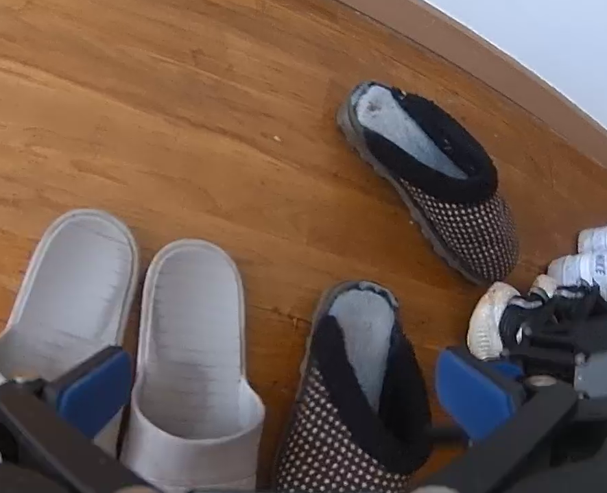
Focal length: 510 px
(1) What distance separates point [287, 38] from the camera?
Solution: Approximately 530 mm.
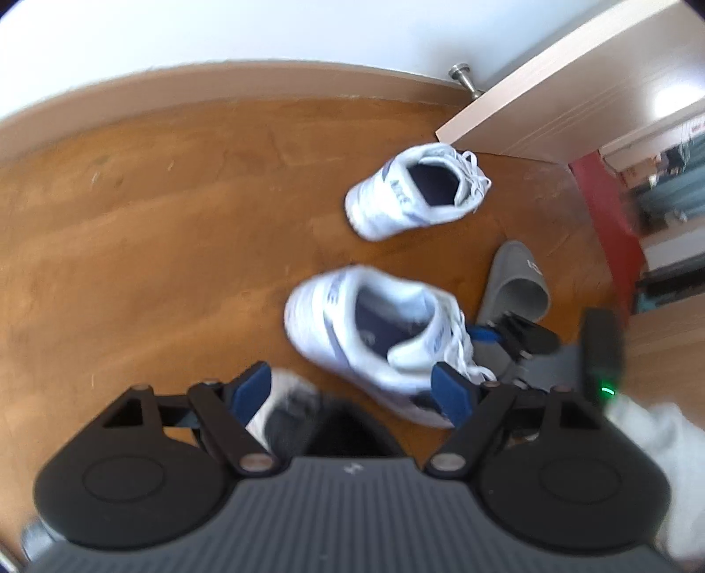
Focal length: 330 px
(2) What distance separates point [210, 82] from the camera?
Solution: Approximately 279 mm.
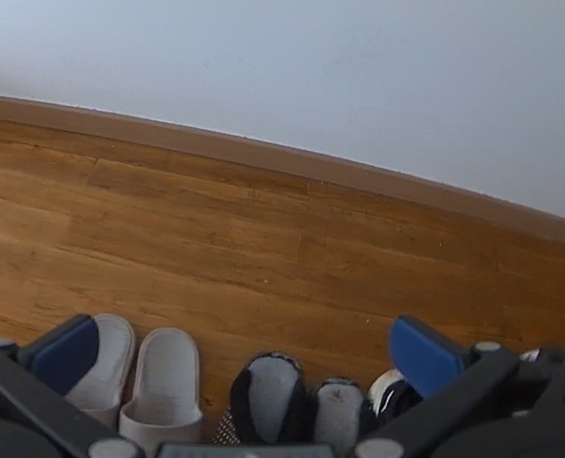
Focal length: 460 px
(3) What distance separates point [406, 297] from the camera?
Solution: Approximately 664 mm.
